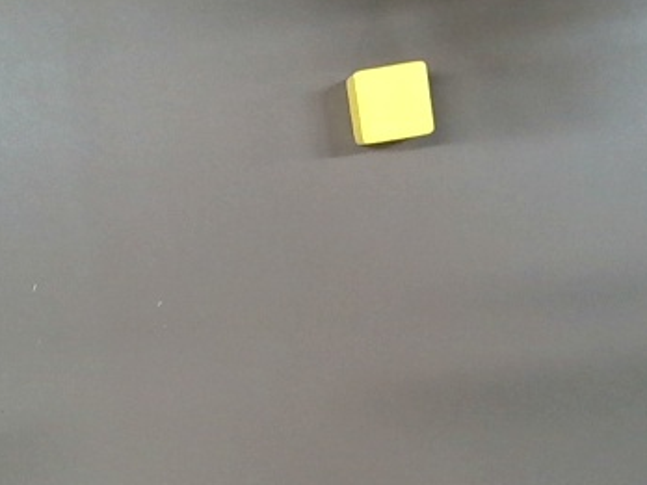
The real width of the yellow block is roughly 5.5 cm.
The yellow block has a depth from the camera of 49.0 cm.
